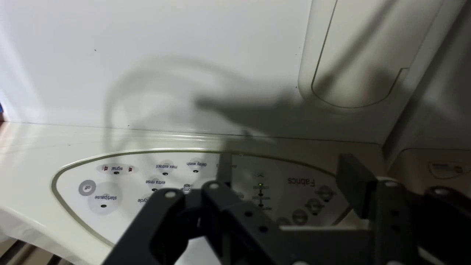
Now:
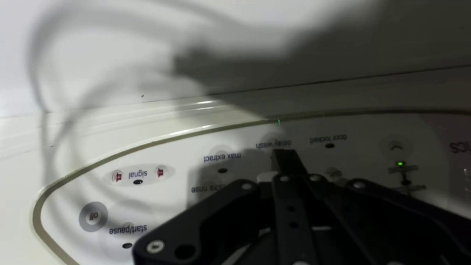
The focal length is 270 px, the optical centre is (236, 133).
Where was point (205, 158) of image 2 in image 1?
[157, 165]
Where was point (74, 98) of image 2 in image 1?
[89, 120]
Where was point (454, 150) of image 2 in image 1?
[289, 182]
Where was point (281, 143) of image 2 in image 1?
[200, 164]
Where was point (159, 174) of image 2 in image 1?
[129, 170]
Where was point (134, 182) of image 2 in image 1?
[114, 172]
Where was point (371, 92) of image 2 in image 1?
[256, 144]
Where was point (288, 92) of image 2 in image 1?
[212, 137]
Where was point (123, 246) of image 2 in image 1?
[101, 205]
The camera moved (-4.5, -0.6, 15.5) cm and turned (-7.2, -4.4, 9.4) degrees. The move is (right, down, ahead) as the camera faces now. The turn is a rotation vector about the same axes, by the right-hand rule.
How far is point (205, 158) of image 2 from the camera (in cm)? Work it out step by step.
Same point in image 1: (157, 165)
Lens distortion: small
Corrected for the turn = (157, 165) rotated by (7.2, 4.4, -9.4) degrees = (183, 141)
Shift in x = 183 - 205 = -22 px
Pixels from centre = 183 - 236 = -53 px
Depth = (focal length * move right - pixels from centre * move ahead) / shift = (270 * (-4.5) - (-53) * 15.5) / (-22) = (-1215 - (-821.5)) / (-22) = -393.5 / (-22) = 17.9 cm
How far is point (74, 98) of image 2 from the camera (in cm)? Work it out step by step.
Same point in image 1: (89, 120)
Lens distortion: small
Corrected for the turn = (89, 120) rotated by (7.2, 4.4, -9.4) degrees = (111, 109)
Shift in x = 111 - 74 = 37 px
Pixels from centre = 111 - 236 = -125 px
Depth = (focal length * move right - pixels from centre * move ahead) / shift = (270 * (-4.5) - (-125) * 15.5) / 37 = (-1215 - (-1937.5)) / 37 = 722.5 / 37 = 19.5 cm
